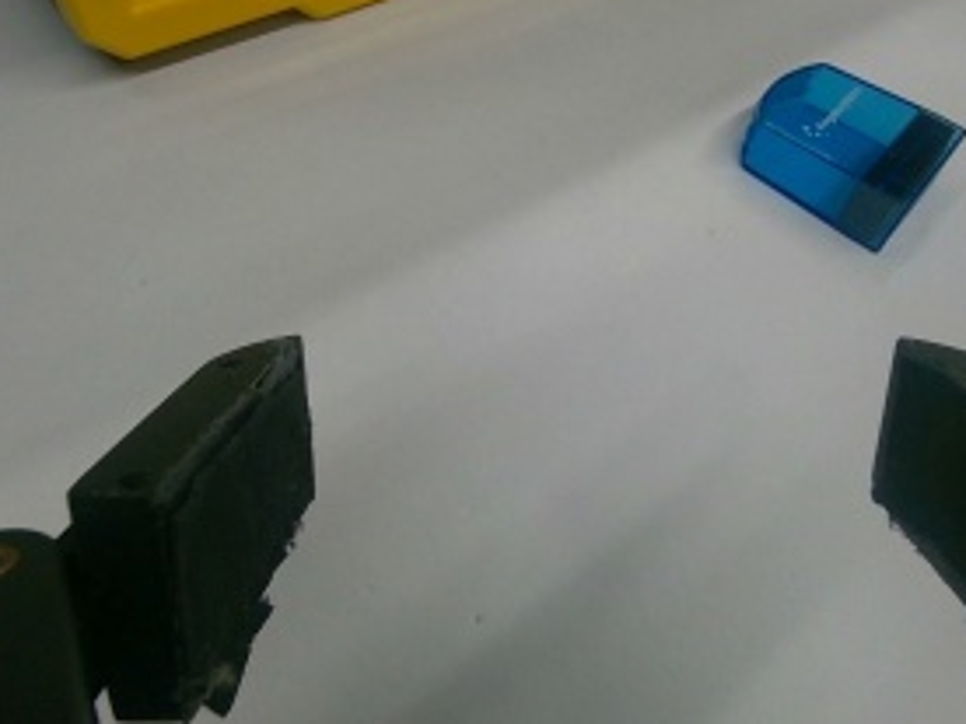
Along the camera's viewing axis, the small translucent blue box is 23.9 centimeters out.
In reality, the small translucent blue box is 5.8 centimeters wide.
